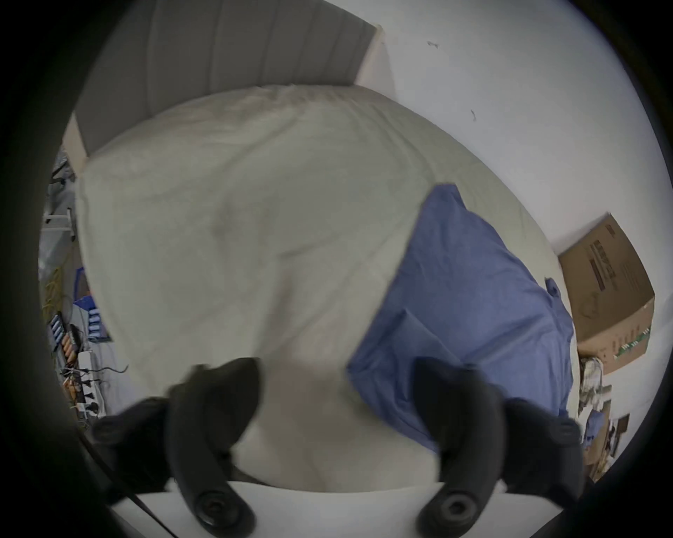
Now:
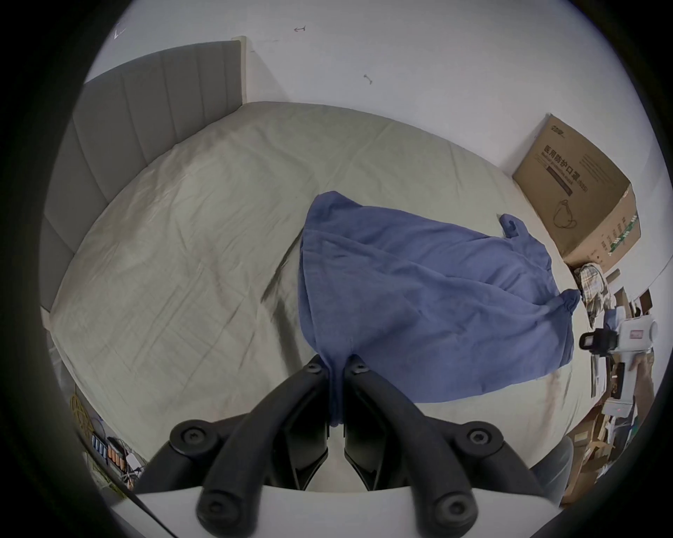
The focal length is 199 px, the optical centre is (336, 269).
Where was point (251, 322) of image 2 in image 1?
[374, 242]
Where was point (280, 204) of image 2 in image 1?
[404, 170]
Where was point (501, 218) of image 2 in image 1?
[547, 280]
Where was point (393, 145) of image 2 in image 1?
[482, 179]
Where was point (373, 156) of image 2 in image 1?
[468, 178]
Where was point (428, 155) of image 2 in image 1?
[504, 201]
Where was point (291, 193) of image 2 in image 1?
[412, 168]
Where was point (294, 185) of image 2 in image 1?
[414, 164]
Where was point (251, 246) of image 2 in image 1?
[380, 185]
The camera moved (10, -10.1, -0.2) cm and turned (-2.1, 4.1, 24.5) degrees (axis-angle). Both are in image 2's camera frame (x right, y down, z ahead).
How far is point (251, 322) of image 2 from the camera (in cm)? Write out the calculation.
Match in image 1: (374, 242)
Lens distortion: too large to triangulate
Depth ~ 19.5 cm
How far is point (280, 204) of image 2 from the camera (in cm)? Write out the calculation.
Match in image 1: (404, 170)
Lens distortion: too large to triangulate
Depth ~ 29.4 cm
